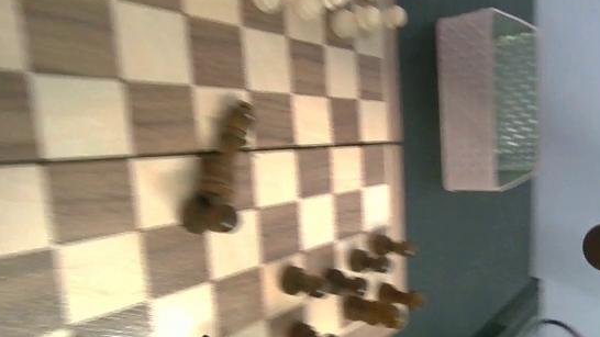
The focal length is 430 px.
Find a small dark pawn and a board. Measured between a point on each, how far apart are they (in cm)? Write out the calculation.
Small dark pawn: at (362, 261), depth ≈ 27.8 cm
Board: at (115, 67), depth ≈ 16.0 cm
Difference in the image plane ≈ 13.1 cm
Depth difference = 27.8 - 16.0 = 11.8 cm
Distance = √(difference in the image plane² + depth difference²) = √(13.1² + 11.8²) = 17.6 cm
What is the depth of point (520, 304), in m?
0.683
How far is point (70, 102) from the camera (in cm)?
14.9
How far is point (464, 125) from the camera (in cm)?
41.6
